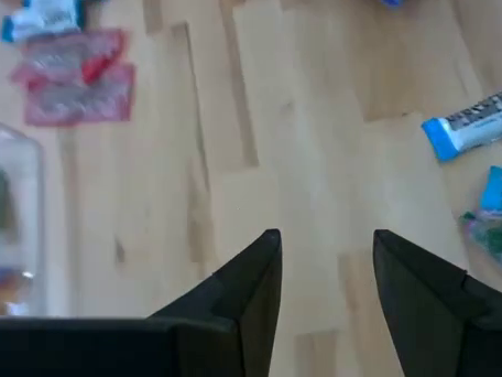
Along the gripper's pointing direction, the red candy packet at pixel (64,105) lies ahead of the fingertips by 9 in.
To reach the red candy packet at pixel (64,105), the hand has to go left.
